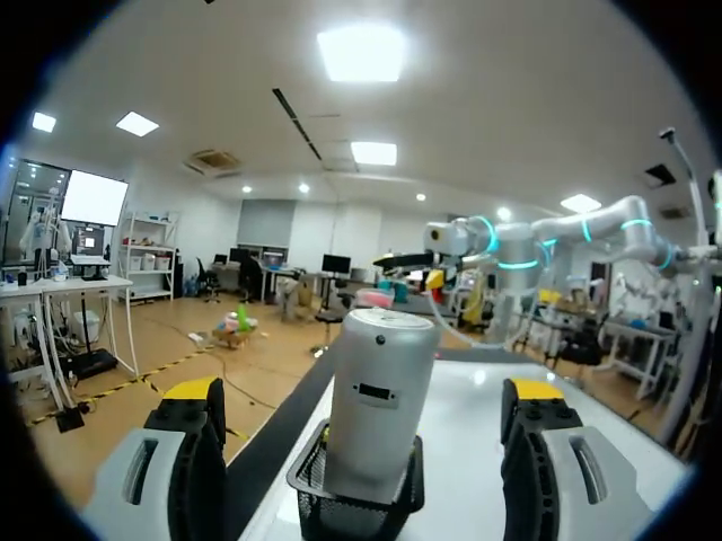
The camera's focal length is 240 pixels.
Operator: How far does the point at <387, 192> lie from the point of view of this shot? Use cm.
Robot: 436.7 centimetres.
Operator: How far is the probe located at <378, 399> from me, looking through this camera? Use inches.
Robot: 3.8 inches.
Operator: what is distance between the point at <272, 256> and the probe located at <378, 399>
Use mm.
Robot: 5238 millimetres.
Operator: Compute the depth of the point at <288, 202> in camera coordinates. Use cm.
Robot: 494.7 centimetres.
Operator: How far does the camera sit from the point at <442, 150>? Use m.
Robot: 2.673 metres.
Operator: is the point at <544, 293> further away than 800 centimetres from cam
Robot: No.
